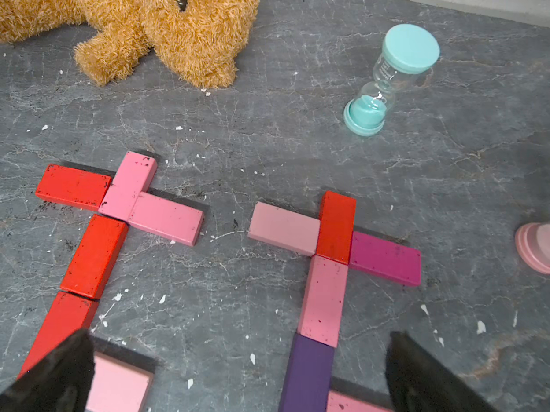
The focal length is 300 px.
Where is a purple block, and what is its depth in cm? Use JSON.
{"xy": [305, 386], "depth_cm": 21.5}
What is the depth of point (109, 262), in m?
0.246
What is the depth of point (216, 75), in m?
0.318
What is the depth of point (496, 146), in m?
0.321
